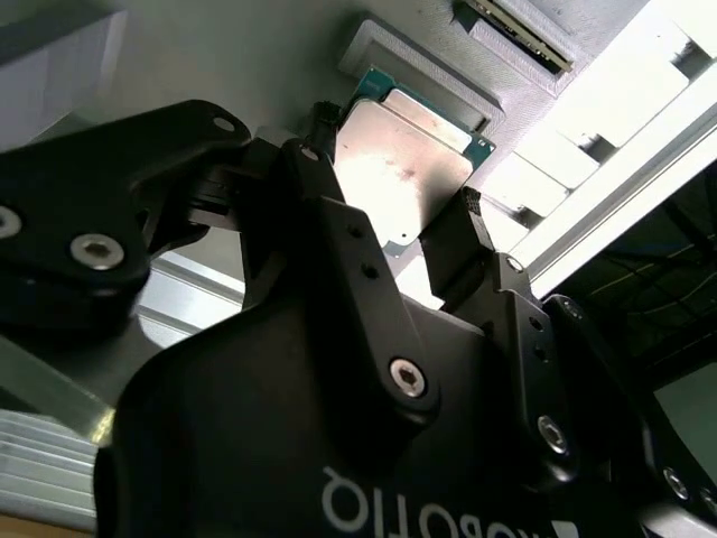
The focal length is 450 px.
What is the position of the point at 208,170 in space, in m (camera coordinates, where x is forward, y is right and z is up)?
(0.103, -0.034, 0.022)

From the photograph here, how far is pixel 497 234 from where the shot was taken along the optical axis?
0.212 m

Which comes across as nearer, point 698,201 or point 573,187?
point 573,187

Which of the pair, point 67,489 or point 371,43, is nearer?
point 371,43

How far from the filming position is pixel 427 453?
0.070 metres

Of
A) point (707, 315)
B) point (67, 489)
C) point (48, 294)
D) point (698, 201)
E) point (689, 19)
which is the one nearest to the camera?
point (48, 294)

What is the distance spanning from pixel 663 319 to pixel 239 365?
1693mm

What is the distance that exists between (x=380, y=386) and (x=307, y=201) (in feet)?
0.152

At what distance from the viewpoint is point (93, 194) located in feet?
0.232

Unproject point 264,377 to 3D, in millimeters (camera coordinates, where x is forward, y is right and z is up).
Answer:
(67, -14, -17)

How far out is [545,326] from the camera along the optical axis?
0.106 meters

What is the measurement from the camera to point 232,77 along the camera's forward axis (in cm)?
15.7

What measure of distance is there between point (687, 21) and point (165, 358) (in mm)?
192

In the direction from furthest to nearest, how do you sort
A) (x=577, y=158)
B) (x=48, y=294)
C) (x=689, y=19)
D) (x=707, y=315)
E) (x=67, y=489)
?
(x=707, y=315)
(x=67, y=489)
(x=577, y=158)
(x=689, y=19)
(x=48, y=294)

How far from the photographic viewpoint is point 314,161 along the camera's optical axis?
112 millimetres

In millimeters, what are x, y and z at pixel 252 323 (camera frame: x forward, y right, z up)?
(74, -17, -9)

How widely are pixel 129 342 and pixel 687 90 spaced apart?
203mm

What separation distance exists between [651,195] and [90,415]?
0.219 m

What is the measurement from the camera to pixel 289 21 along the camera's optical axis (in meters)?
0.144

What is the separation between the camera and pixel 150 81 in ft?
0.518

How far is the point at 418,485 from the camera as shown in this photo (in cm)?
6.6

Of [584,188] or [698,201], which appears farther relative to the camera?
[698,201]

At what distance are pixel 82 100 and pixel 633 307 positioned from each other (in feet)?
5.170
